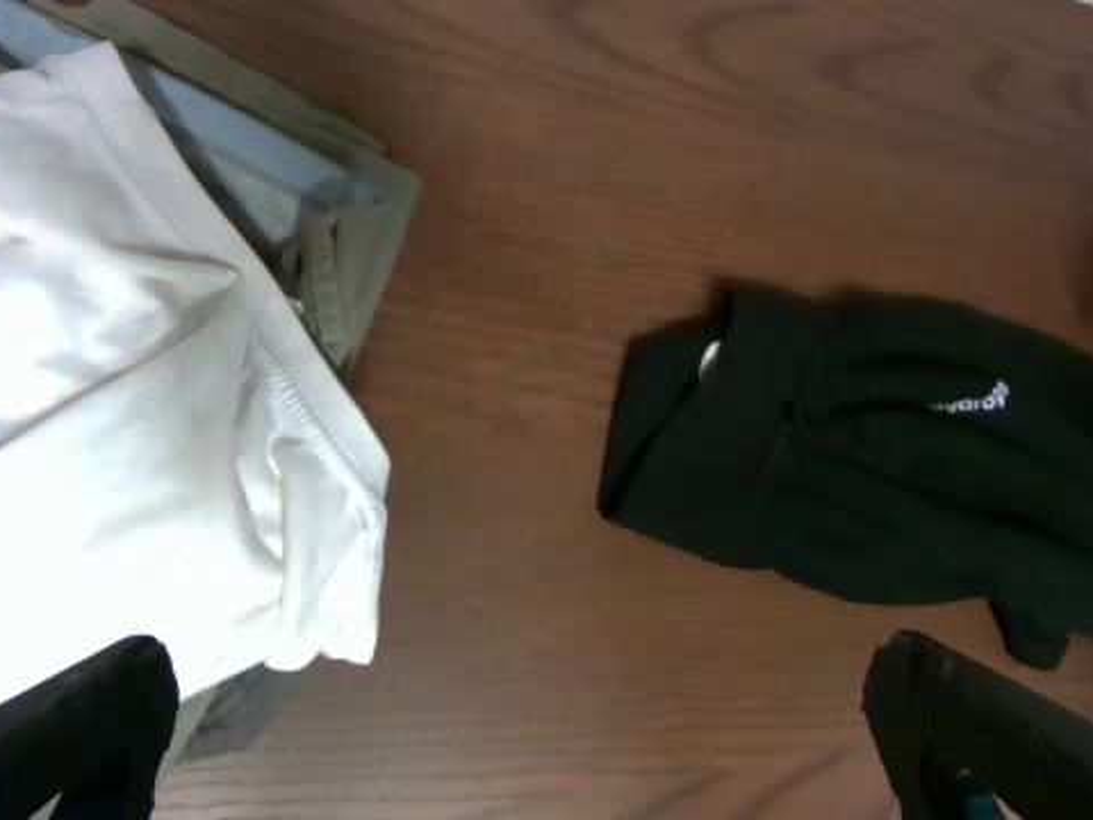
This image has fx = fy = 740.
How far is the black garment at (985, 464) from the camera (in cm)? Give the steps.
Physical size ~ 18.9 cm
Endpoints: (926, 603), (1041, 335)
Apparent size = sqrt((1041 - 926)**2 + (603 - 335)**2) = 292 px
Depth = focal length * physical size / apparent size = 740 * 18.9 / 292 = 47.9 cm
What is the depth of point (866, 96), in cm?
49.5
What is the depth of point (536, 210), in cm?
40.5
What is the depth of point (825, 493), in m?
0.435
